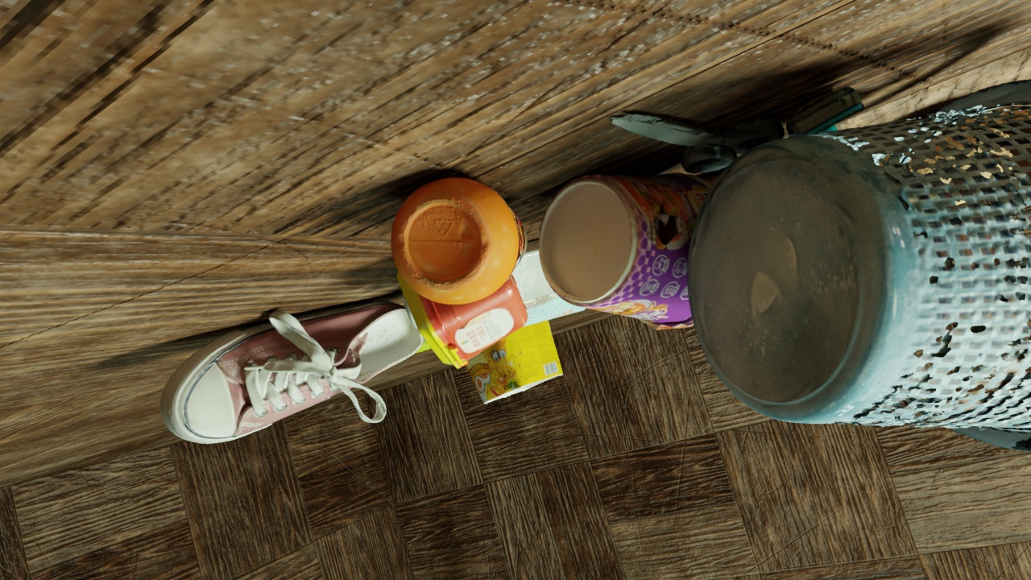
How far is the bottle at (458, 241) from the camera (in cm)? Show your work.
Edges: (391, 240), (524, 240)
Real size ≈ 7.9 cm
Size in pixels = 524 - 391 = 133 px
Focal length ≈ 740 px
Depth = focal length * real size / size in pixels = 740 * 7.9 / 133 = 44.0 cm
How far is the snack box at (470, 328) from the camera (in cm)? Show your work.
Edges: (410, 313), (527, 313)
Real size ≈ 9.1 cm
Size in pixels = 527 - 410 = 117 px
Depth = focal length * real size / size in pixels = 740 * 9.1 / 117 = 57.6 cm
